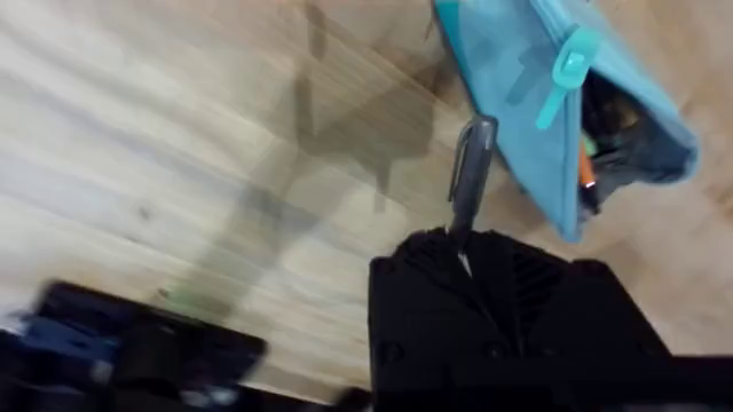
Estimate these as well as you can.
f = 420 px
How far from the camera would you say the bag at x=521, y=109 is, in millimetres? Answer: Approx. 277 mm
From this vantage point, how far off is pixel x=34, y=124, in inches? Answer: Approx. 10.8 in
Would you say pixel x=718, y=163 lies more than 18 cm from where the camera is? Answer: Yes
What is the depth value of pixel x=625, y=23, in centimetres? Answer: Approx. 33.0 cm
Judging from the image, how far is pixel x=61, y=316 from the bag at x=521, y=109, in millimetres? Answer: Approx. 389 mm
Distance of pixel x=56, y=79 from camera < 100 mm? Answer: No
